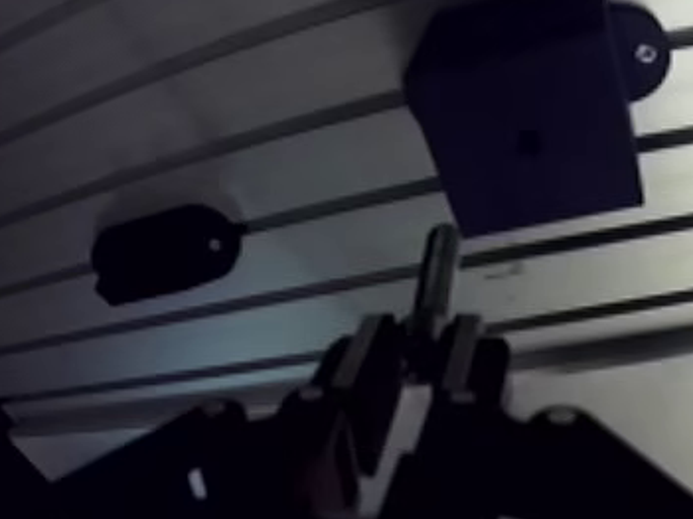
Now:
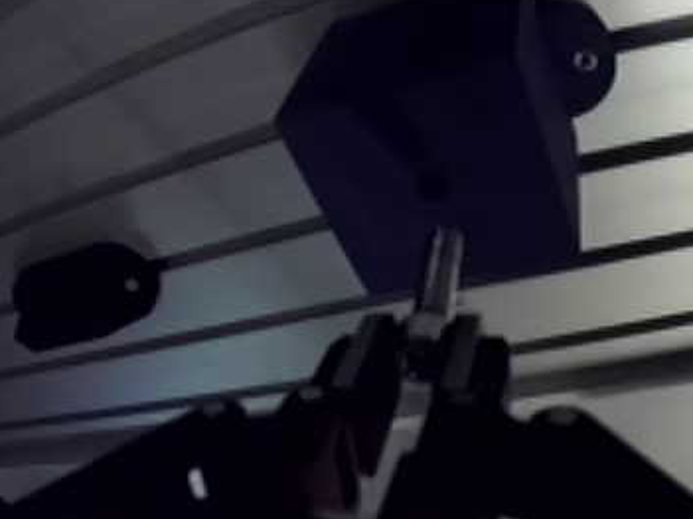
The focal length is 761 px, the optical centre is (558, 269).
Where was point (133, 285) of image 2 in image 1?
[216, 245]
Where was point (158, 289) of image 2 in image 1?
[238, 251]
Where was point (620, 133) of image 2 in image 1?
[668, 119]
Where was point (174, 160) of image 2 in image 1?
[270, 130]
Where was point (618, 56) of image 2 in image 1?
[673, 51]
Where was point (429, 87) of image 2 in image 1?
[536, 58]
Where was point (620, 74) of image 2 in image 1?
[674, 66]
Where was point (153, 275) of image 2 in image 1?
[235, 238]
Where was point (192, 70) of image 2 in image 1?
[301, 46]
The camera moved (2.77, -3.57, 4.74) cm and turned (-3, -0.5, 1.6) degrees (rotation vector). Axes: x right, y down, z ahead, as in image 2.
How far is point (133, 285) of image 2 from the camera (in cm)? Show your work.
In image 1: (216, 245)
Lens distortion: too large to triangulate
Depth by eye ≈ 33.2 cm
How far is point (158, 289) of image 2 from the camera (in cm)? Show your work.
In image 1: (238, 251)
Lens distortion: too large to triangulate
Depth by eye ≈ 34.4 cm
